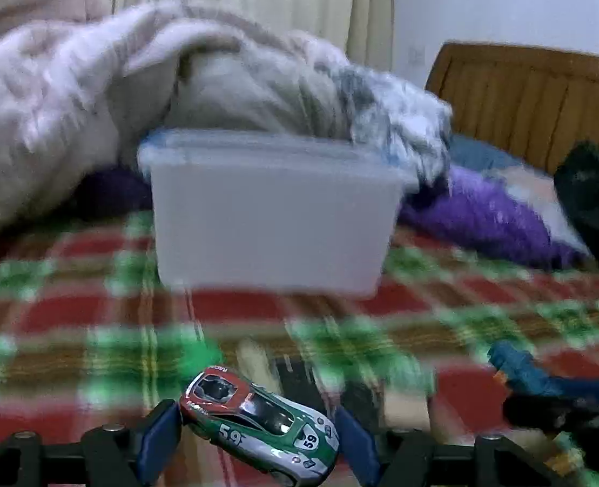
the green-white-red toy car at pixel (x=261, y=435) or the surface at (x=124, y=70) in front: The green-white-red toy car at pixel (x=261, y=435)
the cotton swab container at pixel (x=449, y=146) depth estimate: Not in view
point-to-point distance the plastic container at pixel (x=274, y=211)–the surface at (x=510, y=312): 29.7 centimetres
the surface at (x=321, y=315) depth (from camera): 38.1 centimetres
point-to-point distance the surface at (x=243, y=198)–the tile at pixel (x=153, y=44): No tile in view
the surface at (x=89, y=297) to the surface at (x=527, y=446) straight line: 41.4 centimetres
